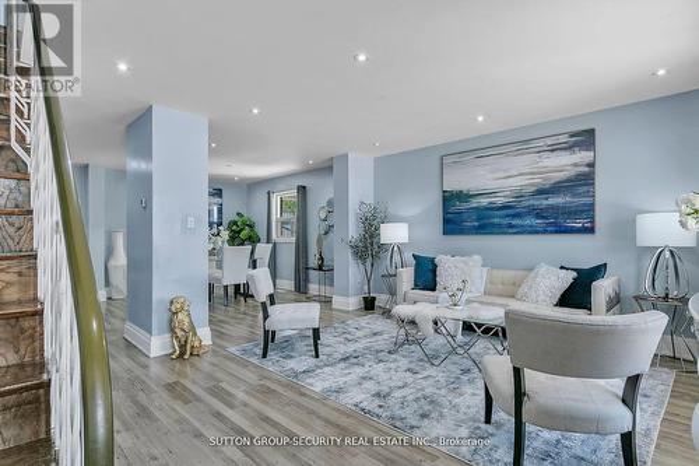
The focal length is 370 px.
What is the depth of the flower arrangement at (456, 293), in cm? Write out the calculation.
Opposite edges: (459, 280), (459, 307)
Physical size ≈ 25.6 cm
Apparent size = 307 − 280 = 27 px
Depth = focal length × physical size ÷ apparent size = 370 × 25.6 ÷ 27 = 350.8 cm
